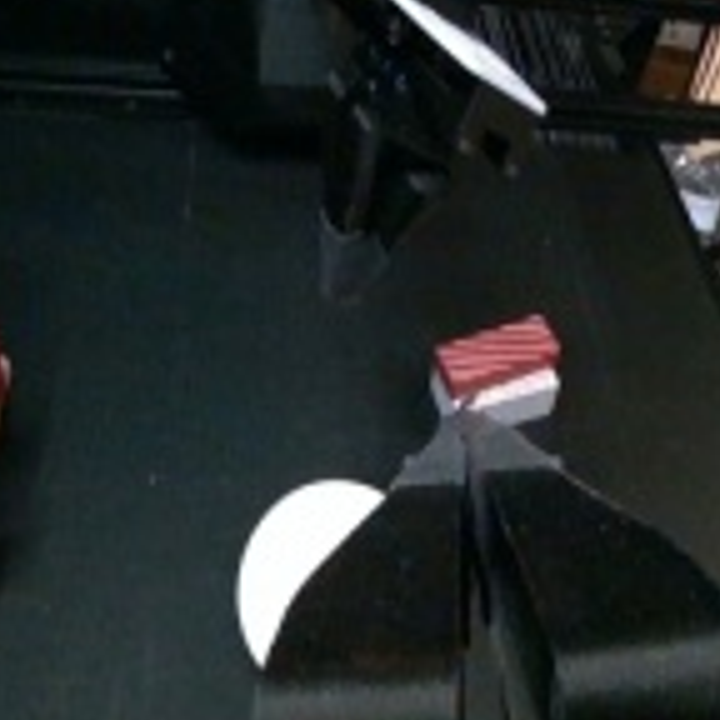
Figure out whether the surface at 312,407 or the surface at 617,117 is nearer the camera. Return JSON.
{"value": "surface at 312,407"}

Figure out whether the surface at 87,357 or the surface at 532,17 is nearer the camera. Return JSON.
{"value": "surface at 87,357"}

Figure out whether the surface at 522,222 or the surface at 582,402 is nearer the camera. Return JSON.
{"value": "surface at 582,402"}

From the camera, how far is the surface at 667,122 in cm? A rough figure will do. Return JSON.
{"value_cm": 66}

